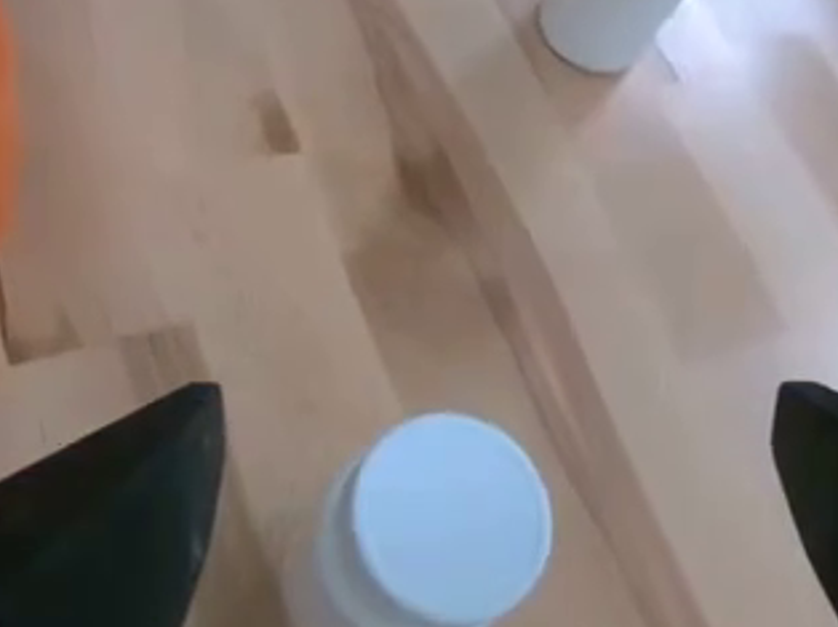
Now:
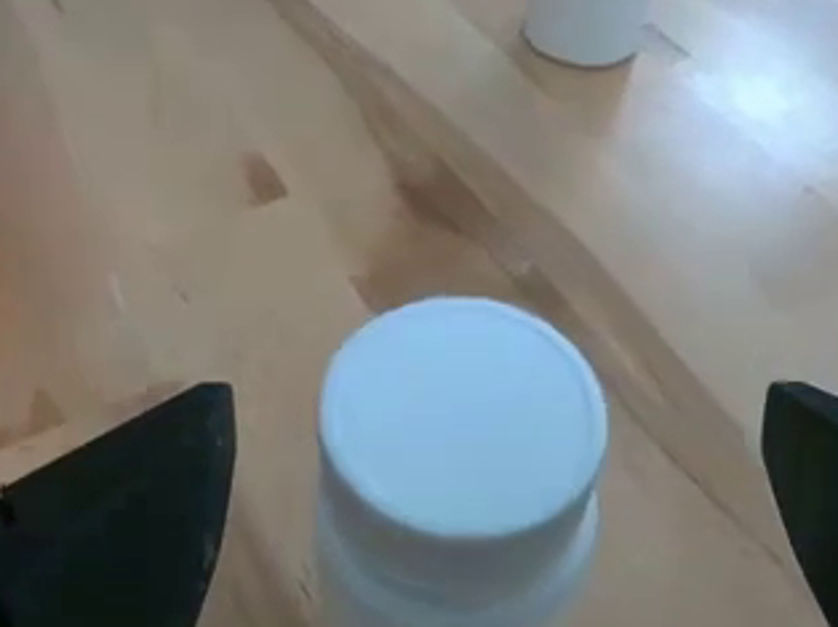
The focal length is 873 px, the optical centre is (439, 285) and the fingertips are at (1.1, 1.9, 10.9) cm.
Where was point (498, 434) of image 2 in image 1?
[474, 544]
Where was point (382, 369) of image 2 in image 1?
[399, 466]
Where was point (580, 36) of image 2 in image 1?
[589, 44]
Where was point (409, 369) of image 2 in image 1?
[424, 479]
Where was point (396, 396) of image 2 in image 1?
[411, 500]
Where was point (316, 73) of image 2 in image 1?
[338, 12]
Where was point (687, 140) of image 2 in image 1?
[652, 167]
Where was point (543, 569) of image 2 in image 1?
out of view
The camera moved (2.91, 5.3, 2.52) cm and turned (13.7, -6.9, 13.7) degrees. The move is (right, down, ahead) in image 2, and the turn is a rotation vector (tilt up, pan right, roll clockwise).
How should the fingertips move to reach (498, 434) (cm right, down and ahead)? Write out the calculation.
In image 1: (474, 544)
Lens distortion: small
Without the rotation = (474, 544) rotated by (-13.7, 6.9, -13.7) degrees = (685, 767)
Parallax in y = 767 - 434 = 333 px
Pixels from centre = 767 - 285 = 482 px
Depth = (focal length · move down - pixels from centre · move ahead) / parallax = (873 · 5.3 - 482 · 2.52) / 333 = (4626.9 - 1214.64) / 333 = 3412.26 / 333 = 10.2 cm
Right of the camera = (x - centre x) · depth / focal length = (498 - 439) · 10.2 / 873 = 0.7 cm
Down from the camera = (y - centre y) · depth / focal length = (434 - 285) · 10.2 / 873 = 1.7 cm
From the fingertips = (right, down, depth) - fingertips = (0.7, 1.7, 10.2) - (1.1, 1.9, 10.9) = (-0.4, -0.2, -0.7) cm
Would closing now pinch that exact spot? yes
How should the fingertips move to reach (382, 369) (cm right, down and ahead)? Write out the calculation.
In image 1: (399, 466)
Lens distortion: small
Without the rotation = (399, 466) rotated by (-13.7, 6.9, -13.7) degrees = (579, 691)
Parallax in y = 691 - 369 = 322 px
Pixels from centre = 691 - 285 = 406 px
Depth = (focal length · move down - pixels from centre · move ahead) / parallax = (873 · 5.3 - 406 · 2.52) / 322 = (4626.9 - 1023.12) / 322 = 3603.78 / 322 = 11.2 cm
Right of the camera = (x - centre x) · depth / focal length = (382 - 439) · 11.2 / 873 = -0.7 cm
Down from the camera = (y - centre y) · depth / focal length = (369 - 285) · 11.2 / 873 = 1.1 cm
From the fingertips = (right, down, depth) - fingertips = (-0.7, 1.1, 11.2) - (1.1, 1.9, 10.9) = (-1.8, -0.8, 0.3) cm
Would closing now pinch that exact spot? maybe
